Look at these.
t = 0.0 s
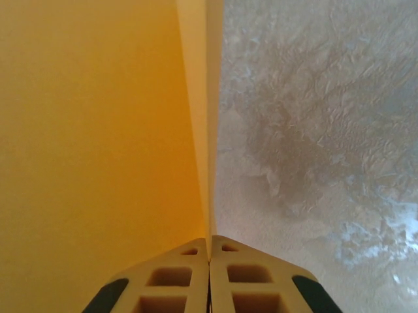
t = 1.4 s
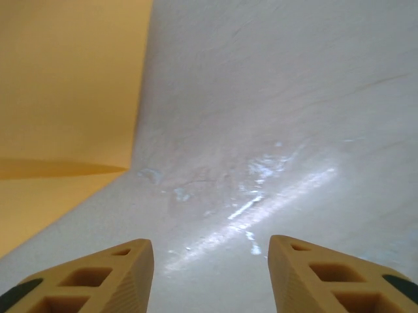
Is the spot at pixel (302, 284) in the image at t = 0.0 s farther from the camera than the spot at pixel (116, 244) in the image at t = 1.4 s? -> no
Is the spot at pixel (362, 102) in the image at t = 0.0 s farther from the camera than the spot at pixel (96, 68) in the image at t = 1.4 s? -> no
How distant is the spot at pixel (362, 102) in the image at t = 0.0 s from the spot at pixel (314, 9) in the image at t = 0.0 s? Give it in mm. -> 43
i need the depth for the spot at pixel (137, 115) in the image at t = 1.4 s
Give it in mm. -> 154
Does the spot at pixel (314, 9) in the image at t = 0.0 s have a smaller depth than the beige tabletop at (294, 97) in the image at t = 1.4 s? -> yes
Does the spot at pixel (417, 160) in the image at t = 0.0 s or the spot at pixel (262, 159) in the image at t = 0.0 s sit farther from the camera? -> spot at pixel (262, 159) in the image at t = 0.0 s
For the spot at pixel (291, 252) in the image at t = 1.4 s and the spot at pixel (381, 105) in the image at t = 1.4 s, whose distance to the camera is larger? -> spot at pixel (381, 105) in the image at t = 1.4 s
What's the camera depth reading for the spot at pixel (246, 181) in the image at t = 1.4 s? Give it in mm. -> 168
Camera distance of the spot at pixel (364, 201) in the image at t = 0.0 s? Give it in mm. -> 107
